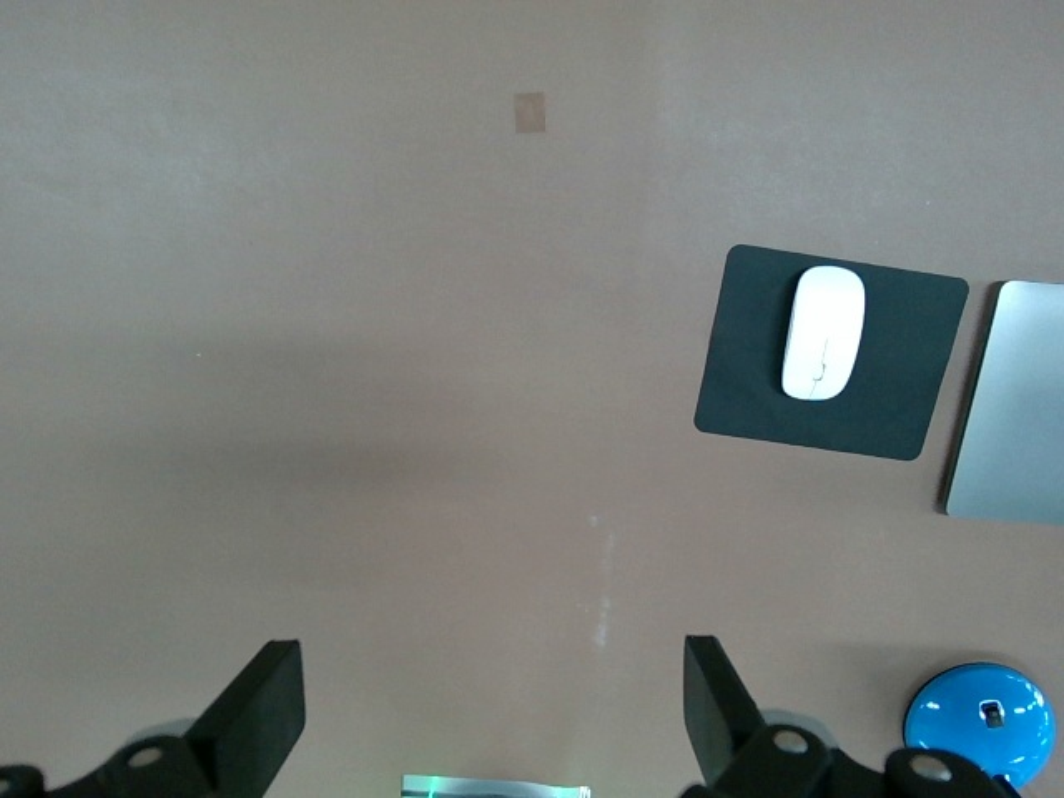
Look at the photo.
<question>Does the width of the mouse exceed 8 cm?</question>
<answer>No.</answer>
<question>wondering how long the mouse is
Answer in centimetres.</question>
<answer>11.1 cm.</answer>
